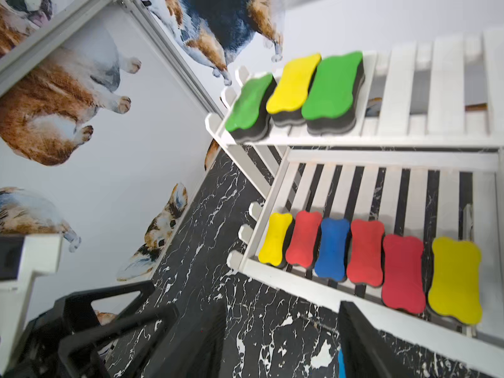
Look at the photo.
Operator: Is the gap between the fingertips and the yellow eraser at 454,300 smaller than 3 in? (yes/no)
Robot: No.
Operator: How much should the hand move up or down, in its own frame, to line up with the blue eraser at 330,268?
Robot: Down: 9.7 cm.
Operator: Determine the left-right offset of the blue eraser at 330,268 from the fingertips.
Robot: Right: 5.0 cm.
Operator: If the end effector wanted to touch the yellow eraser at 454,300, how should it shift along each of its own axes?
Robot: Right: 15.1 cm, then down: 8.0 cm, then forward: 7.0 cm.
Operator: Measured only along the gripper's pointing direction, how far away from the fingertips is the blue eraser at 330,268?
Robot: Approx. 12.2 cm.
